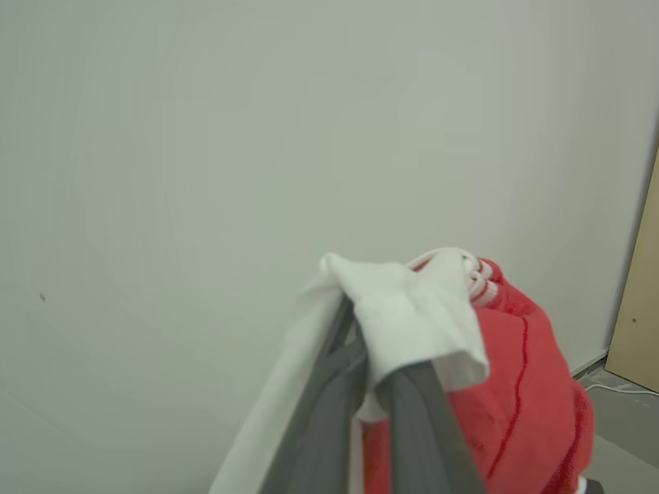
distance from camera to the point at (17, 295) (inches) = 16
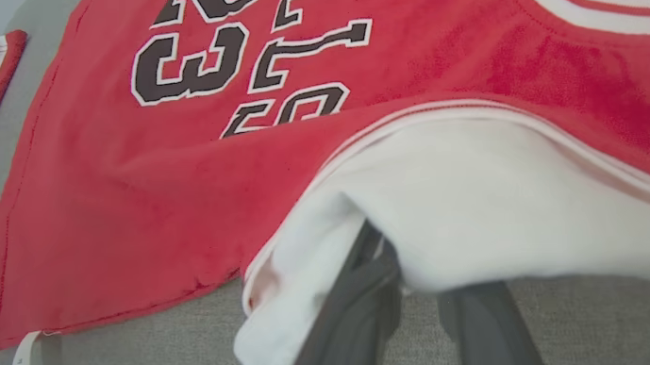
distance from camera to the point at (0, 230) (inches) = 14
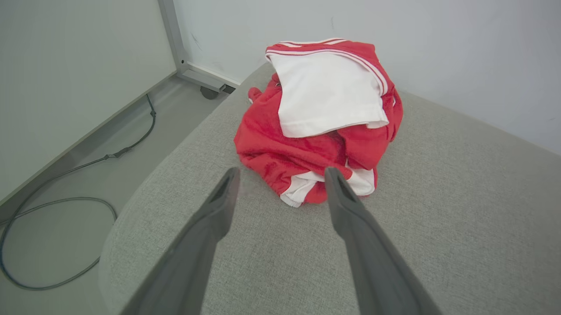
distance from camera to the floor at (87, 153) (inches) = 25
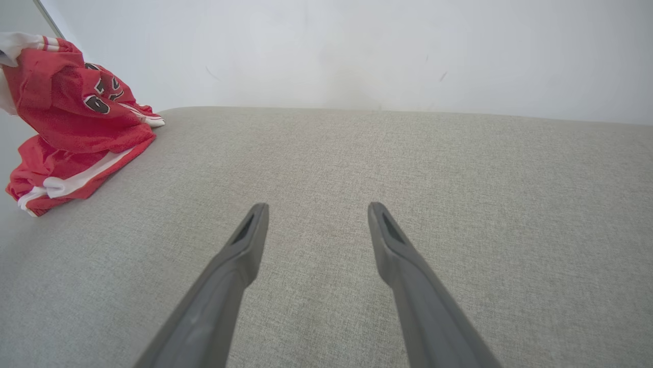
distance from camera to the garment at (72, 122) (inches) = 12
